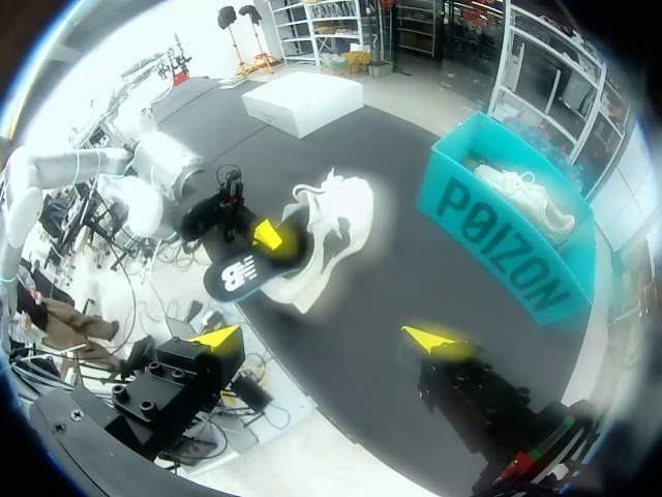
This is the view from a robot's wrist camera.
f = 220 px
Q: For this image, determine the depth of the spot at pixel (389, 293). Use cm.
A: Seen from the camera, the spot at pixel (389, 293) lies at a depth of 36.2cm.
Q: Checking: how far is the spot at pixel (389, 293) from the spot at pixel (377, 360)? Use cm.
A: The direct distance between the spot at pixel (389, 293) and the spot at pixel (377, 360) works out to 11.7cm.
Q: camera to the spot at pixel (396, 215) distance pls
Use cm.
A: In this image, the depth of the spot at pixel (396, 215) is roughly 43.0cm.
